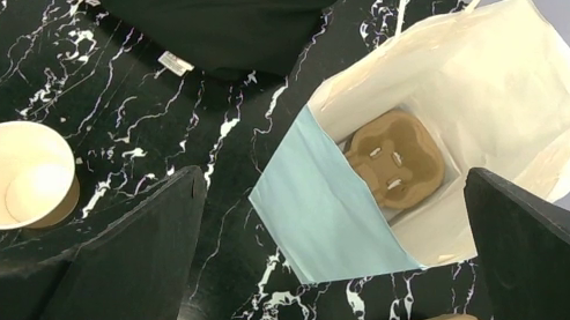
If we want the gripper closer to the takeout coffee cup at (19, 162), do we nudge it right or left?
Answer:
left
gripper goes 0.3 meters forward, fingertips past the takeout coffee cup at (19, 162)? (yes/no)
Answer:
Yes.
